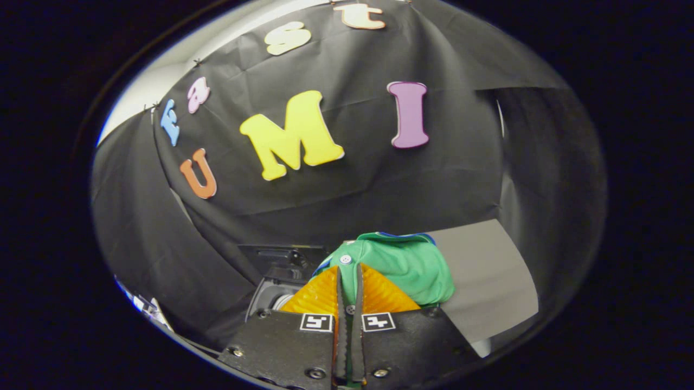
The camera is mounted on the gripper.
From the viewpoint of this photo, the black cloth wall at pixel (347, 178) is 65.4cm away.
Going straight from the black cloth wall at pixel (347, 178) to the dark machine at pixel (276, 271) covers 46.9cm.
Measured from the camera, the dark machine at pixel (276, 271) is 51.4cm away.
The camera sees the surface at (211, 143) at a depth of 58.0cm.
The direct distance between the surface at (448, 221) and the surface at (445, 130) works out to 45.9cm.
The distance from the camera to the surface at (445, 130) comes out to 51.9cm.
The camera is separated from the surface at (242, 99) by 47.3cm.
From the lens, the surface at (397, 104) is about 49.6cm away.
